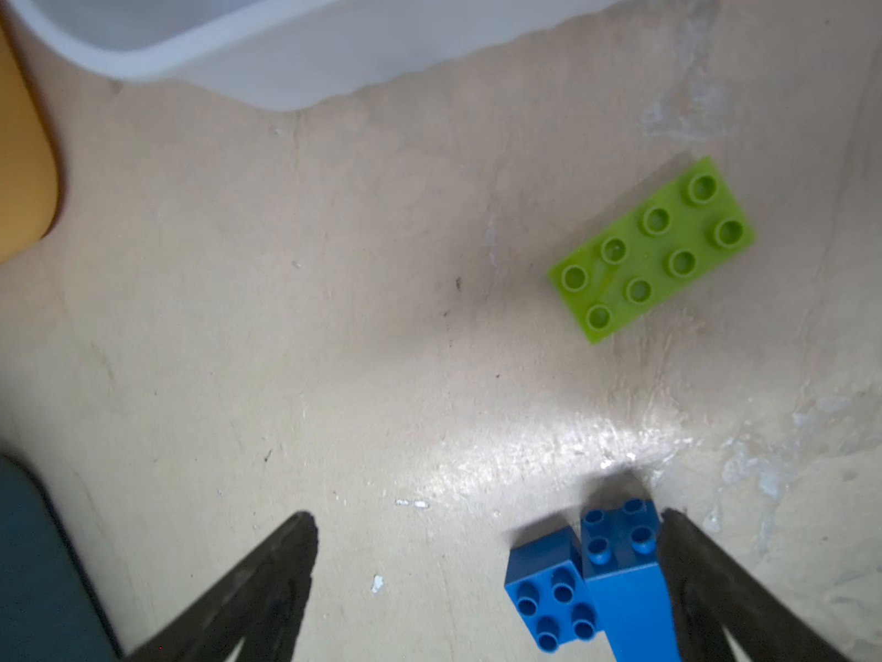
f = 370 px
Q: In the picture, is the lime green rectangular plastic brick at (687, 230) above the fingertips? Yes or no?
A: Yes
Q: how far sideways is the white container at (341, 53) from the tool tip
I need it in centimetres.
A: Left: 4.8 cm
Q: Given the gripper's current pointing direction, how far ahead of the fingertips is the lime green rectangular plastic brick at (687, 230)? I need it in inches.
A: 2.6 in
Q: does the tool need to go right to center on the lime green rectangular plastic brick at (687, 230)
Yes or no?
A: Yes
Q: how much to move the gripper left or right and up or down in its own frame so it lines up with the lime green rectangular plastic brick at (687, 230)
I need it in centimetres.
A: Right: 6.8 cm, then up: 5.8 cm
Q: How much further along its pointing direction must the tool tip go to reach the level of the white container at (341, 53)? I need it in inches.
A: 3.1 in
